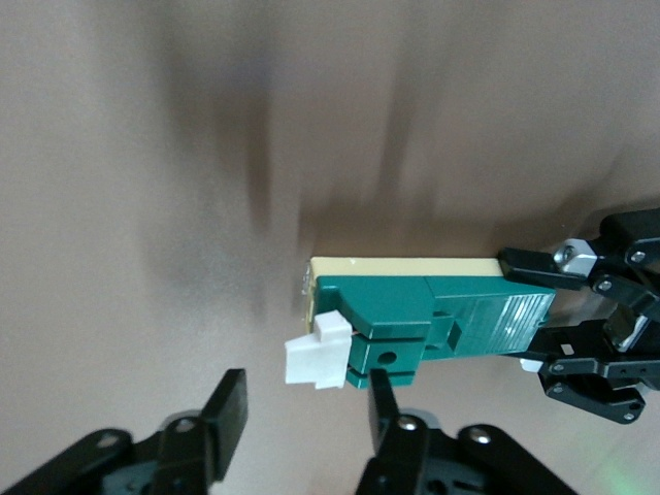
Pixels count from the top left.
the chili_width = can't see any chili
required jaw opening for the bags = not found
